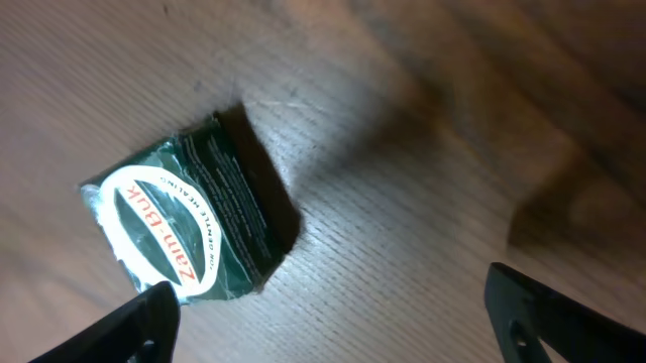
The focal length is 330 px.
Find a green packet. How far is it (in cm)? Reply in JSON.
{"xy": [172, 202], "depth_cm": 11.4}
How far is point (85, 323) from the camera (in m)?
0.20
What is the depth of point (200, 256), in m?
0.12
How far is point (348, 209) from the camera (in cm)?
11.9
